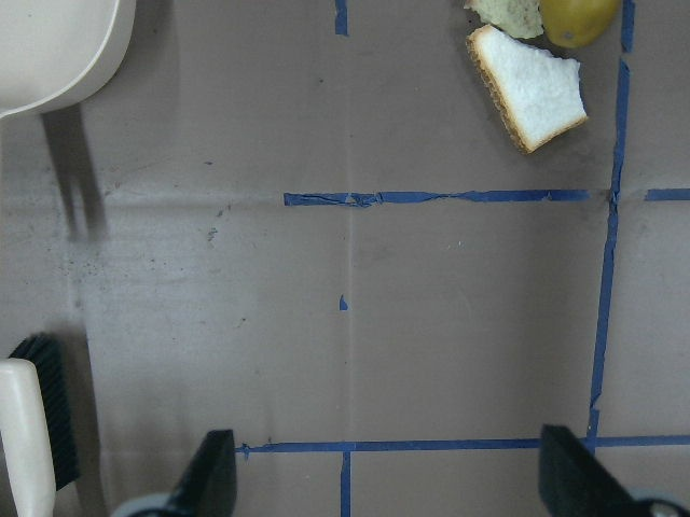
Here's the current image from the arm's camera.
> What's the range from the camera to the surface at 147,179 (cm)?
Approximately 43.7 cm.
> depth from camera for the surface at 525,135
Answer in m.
Close to 0.414 m.
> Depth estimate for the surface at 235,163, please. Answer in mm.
It's about 435 mm away.
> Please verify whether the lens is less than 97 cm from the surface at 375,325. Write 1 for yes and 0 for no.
1
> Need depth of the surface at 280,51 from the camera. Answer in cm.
41.8 cm or so.
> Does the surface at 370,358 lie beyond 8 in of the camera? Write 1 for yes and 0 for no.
1
